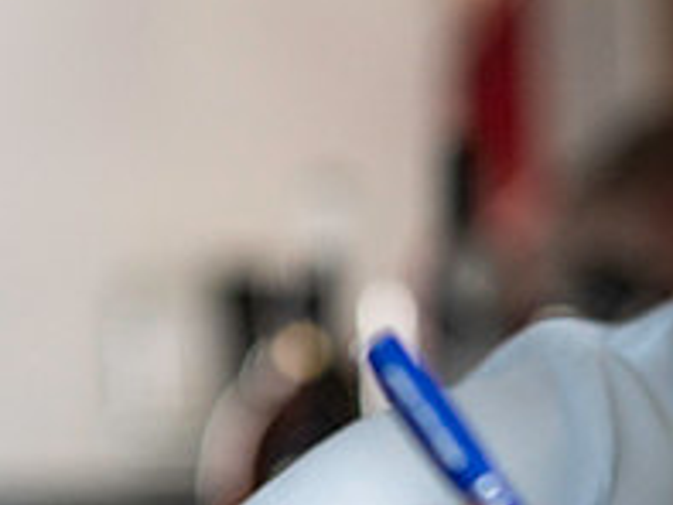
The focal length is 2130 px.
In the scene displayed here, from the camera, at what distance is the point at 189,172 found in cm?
538

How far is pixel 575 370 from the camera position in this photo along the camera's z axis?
936 millimetres

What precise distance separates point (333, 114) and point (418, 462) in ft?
15.1

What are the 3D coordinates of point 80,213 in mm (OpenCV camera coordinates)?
(-633, -97, 5370)

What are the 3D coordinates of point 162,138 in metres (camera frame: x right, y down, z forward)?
(-0.43, -0.28, 5.38)

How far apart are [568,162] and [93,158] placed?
6.31ft

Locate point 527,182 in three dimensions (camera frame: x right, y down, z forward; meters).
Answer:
(0.38, -0.14, 4.23)

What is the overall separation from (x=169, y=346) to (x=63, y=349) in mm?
260

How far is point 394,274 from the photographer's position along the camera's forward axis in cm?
546

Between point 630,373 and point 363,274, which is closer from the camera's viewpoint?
point 630,373

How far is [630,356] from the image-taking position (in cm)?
96

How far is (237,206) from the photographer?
539 cm

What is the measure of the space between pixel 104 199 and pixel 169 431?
23.7 inches

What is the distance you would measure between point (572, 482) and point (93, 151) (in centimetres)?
452

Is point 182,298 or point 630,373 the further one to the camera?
point 182,298

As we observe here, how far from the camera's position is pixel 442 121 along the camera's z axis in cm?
540

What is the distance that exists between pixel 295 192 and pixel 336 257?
0.20 metres

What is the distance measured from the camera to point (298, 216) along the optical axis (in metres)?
5.36

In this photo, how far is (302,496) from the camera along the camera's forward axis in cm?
79

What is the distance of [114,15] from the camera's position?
17.7ft
